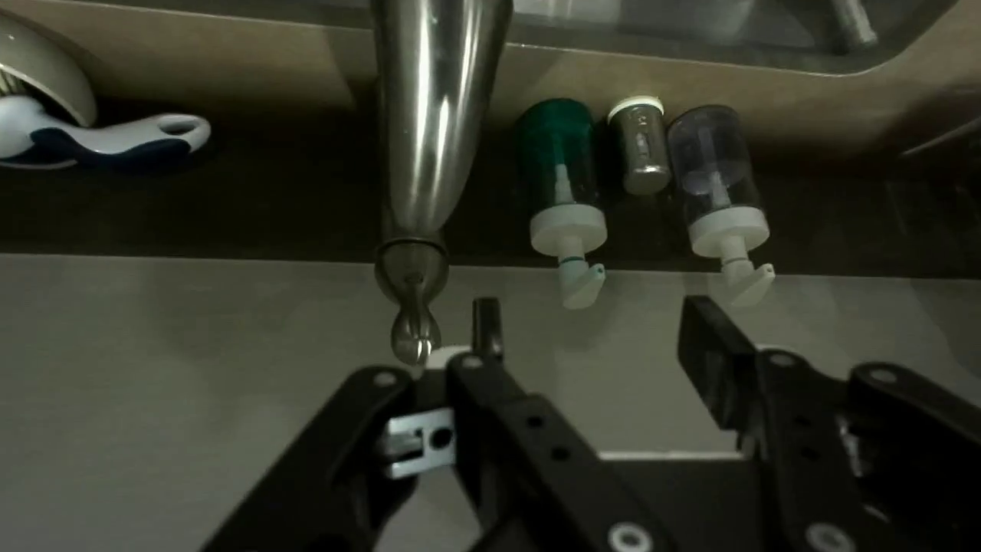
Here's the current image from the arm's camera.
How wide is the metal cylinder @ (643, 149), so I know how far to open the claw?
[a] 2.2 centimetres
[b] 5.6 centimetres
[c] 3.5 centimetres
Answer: [c]
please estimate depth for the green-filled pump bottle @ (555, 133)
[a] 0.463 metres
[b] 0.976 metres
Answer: [a]
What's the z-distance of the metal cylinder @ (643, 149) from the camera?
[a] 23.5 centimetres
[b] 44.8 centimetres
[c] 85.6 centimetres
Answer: [b]
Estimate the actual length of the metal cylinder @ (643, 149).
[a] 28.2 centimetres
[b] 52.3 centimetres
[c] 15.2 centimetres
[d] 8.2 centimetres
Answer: [d]
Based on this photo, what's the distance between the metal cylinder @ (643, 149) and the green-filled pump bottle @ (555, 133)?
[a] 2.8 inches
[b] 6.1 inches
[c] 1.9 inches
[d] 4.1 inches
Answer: [a]
